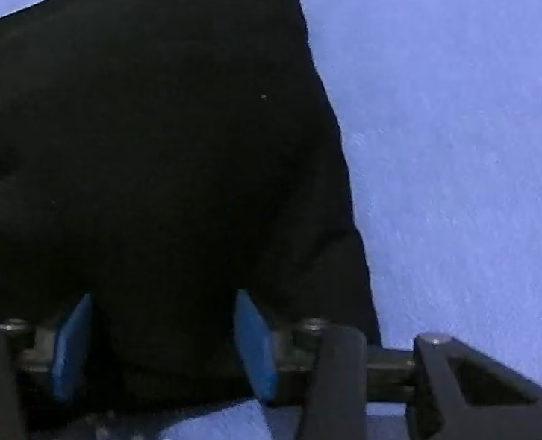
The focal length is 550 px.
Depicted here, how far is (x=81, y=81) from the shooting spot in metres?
0.159

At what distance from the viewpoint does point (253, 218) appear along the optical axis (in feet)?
0.496

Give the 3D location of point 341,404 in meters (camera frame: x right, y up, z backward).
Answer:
(0.010, -0.026, -0.074)

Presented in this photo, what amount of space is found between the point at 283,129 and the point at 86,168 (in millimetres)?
57

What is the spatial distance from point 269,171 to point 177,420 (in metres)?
0.076

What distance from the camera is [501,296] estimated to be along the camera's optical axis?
0.157 m

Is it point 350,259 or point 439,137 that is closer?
point 350,259

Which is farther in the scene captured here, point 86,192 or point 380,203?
point 380,203

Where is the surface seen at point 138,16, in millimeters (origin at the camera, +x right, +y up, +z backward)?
(-43, 68, -172)

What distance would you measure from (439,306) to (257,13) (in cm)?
11.0

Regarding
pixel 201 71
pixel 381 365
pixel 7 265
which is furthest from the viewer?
pixel 201 71

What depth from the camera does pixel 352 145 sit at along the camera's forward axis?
217 mm

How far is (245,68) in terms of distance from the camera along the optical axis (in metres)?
0.171

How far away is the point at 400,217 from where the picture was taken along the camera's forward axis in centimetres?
18.6

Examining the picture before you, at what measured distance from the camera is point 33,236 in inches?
5.53

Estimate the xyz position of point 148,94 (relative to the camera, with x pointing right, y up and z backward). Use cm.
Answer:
(-3.7, 3.8, -16.4)

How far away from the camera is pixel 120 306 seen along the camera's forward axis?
14.2cm

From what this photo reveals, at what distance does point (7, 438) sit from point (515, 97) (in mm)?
211

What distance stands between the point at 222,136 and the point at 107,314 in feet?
0.190

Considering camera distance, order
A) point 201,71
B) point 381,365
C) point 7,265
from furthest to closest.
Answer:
point 201,71 → point 7,265 → point 381,365

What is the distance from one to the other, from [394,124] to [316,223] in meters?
0.080

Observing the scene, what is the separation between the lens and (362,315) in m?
0.153
